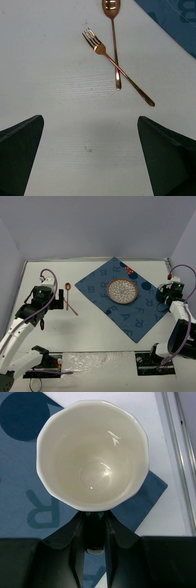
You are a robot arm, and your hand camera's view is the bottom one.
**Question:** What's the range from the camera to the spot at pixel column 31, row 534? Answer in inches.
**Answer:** approx. 8.7 inches

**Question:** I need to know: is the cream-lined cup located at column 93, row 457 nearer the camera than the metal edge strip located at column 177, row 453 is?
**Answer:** yep

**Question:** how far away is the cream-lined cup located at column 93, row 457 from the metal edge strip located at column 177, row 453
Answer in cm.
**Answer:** approx. 16.2 centimetres

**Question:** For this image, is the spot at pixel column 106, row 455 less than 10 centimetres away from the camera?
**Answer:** nope

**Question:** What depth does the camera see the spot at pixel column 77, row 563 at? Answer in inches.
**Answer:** approx. 3.1 inches

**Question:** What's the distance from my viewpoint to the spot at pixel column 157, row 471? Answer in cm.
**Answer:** approx. 23.7 centimetres

